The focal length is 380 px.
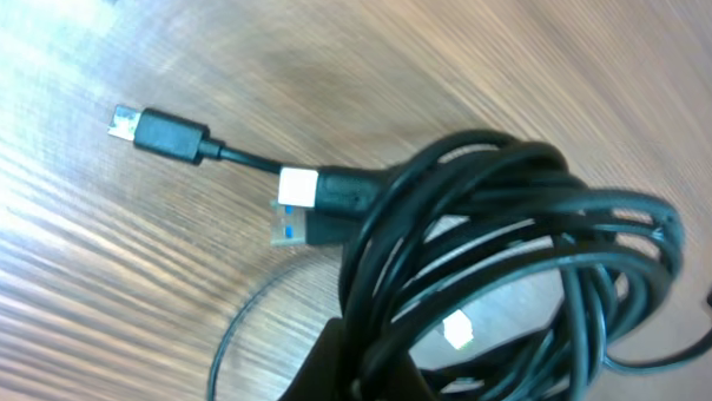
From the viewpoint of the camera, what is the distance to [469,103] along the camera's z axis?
18.3cm

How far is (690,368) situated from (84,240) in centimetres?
41.5

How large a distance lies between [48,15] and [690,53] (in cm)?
30.4

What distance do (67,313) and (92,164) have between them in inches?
2.56

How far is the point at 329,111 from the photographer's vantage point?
166 mm

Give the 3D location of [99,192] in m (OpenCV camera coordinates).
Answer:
(-0.101, -0.003, 0.151)

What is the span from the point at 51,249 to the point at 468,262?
161 mm

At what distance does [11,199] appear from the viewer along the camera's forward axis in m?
0.14

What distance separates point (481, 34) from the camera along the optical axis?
0.574ft

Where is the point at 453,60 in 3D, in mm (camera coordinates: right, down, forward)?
(45, -64, 175)

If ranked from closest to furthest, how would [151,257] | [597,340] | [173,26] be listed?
1. [597,340]
2. [173,26]
3. [151,257]

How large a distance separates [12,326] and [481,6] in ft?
0.79

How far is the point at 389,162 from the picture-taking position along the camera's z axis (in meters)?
0.18

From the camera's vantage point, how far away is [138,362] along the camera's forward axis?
0.17 m

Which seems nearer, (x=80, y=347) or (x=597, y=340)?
(x=597, y=340)

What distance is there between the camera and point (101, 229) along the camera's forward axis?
15.5 cm

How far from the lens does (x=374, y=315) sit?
0.276 ft

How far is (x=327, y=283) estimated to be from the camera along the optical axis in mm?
188

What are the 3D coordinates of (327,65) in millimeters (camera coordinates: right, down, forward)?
(-12, -57, 161)

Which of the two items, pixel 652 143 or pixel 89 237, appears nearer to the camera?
pixel 89 237

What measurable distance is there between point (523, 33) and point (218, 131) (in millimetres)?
148

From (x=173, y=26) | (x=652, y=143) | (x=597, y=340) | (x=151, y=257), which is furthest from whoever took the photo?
(x=652, y=143)

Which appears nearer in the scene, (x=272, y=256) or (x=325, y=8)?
(x=325, y=8)
